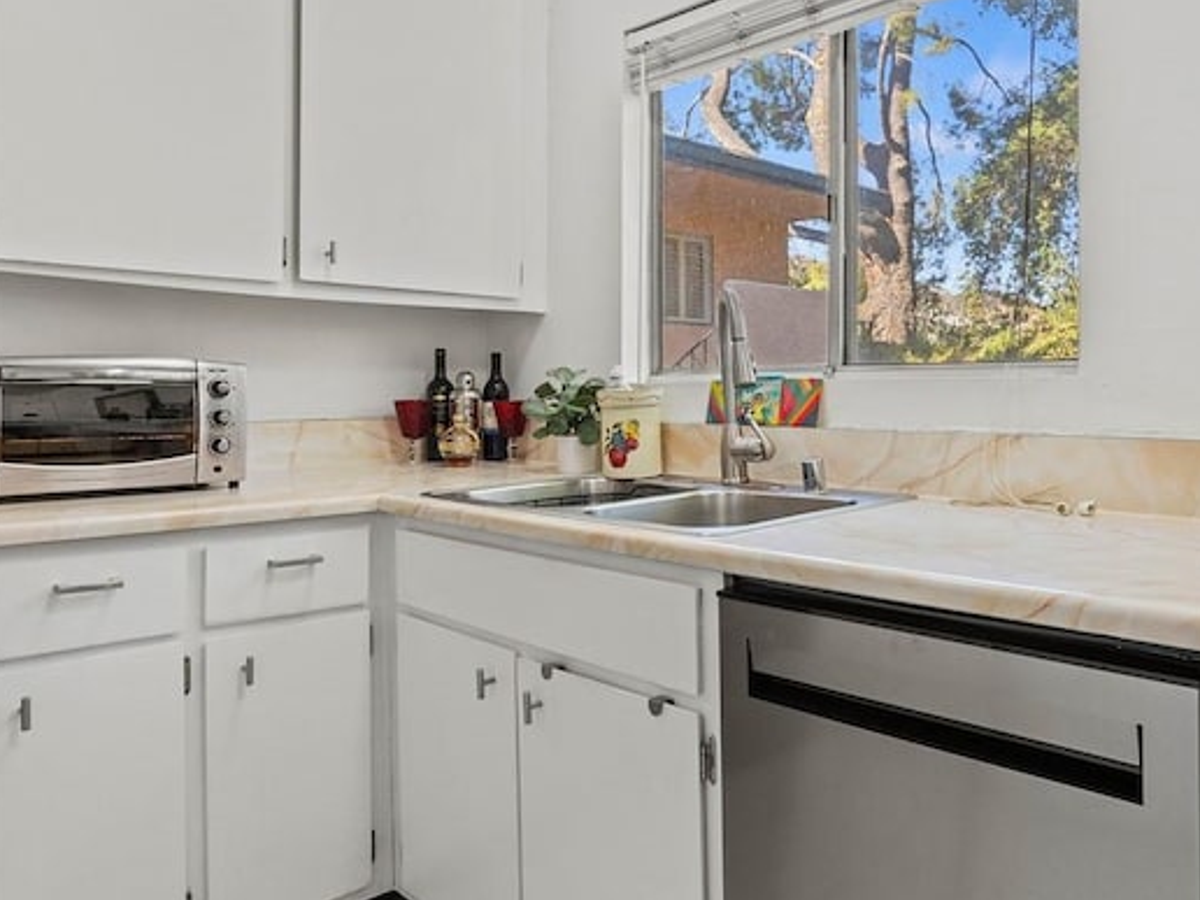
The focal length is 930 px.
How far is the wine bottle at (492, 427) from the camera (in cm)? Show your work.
Edges: (494, 401), (494, 461)
Actual size ≈ 17.1 cm
Apparent size = 461 − 401 = 60 px
Distance from the camera = focal length × actual size / apparent size = 930 × 17.1 / 60 = 265.1 cm
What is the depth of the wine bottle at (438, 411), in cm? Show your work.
Edges: (439, 347), (439, 460)
Actual size ≈ 32.3 cm
Apparent size = 460 − 347 = 113 px
Distance from the camera = focal length × actual size / apparent size = 930 × 32.3 / 113 = 265.8 cm
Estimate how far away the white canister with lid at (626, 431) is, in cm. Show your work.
Edges: (629, 383), (633, 479)
Actual size ≈ 22.9 cm
Apparent size = √((633 − 629)² + (479 − 383)²) = 96 px
Distance from the camera = focal length × actual size / apparent size = 930 × 22.9 / 96 = 221.8 cm
